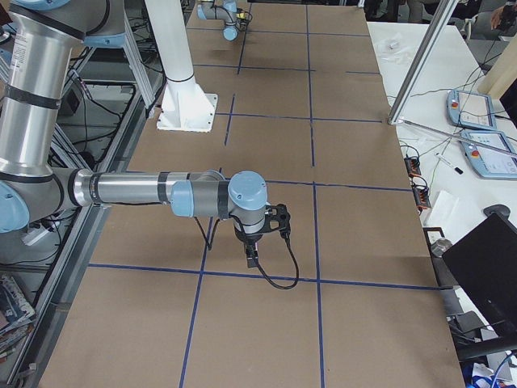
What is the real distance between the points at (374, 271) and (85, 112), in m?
2.668
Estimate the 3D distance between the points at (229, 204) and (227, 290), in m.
0.499
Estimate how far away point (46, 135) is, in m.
0.593
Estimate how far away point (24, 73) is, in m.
0.535
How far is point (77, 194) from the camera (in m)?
0.709
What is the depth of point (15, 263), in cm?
179.1
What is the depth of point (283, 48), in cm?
183.0
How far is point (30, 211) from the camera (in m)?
0.596
